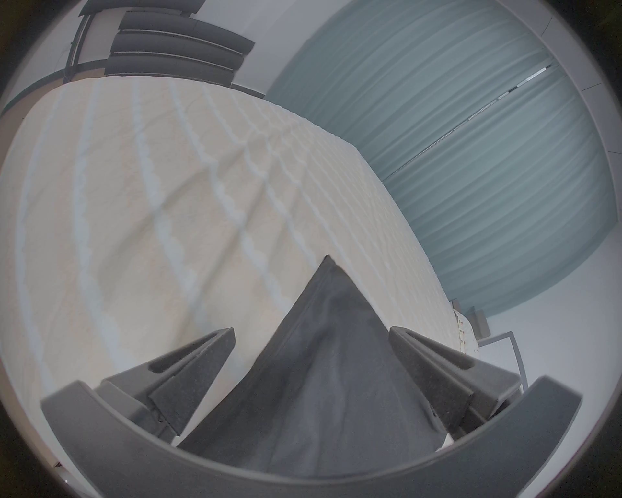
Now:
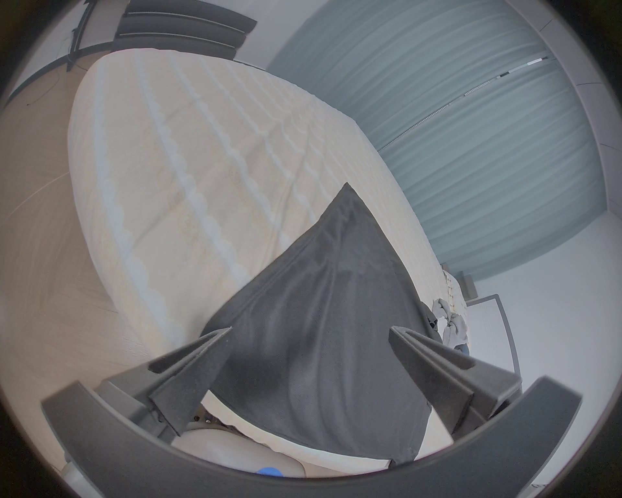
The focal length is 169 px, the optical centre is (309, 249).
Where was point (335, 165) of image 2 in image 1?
[314, 222]
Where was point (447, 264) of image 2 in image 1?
[458, 299]
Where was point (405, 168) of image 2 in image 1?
[413, 197]
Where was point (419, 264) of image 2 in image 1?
[431, 328]
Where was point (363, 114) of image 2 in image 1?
[366, 139]
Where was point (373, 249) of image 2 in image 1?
[362, 372]
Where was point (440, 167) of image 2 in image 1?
[451, 195]
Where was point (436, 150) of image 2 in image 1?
[447, 176]
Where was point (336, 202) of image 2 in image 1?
[295, 313]
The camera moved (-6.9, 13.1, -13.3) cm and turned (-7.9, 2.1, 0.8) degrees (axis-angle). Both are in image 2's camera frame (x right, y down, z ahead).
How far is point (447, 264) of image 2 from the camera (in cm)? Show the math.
In image 1: (458, 299)
Lens distortion: too large to triangulate
Depth ≈ 151.1 cm
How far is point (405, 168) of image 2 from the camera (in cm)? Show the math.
In image 1: (413, 197)
Lens distortion: too large to triangulate
Depth ≈ 128.5 cm
